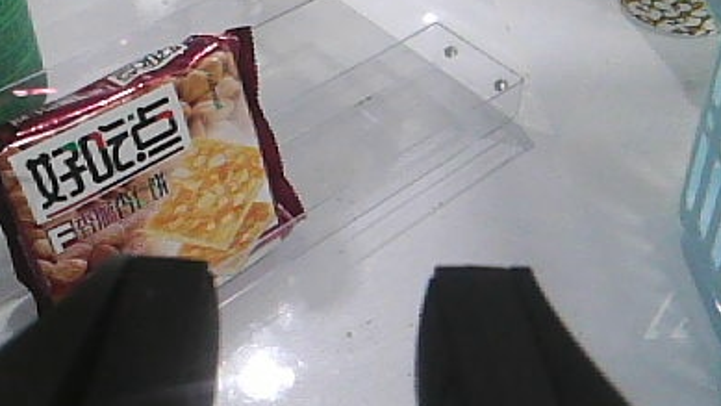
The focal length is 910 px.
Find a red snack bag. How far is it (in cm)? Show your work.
Position in the image: (152, 162)
Edges: (11, 250), (267, 128)
Apparent size = √((267 − 11)² + (250 − 128)²) = 284 px
True size ≈ 13.6 cm
Depth = focal length × true size ÷ apparent size = 910 × 13.6 ÷ 284 = 43.6 cm
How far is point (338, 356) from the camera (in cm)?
45.2
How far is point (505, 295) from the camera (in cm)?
10.8
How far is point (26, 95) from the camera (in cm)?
40.8
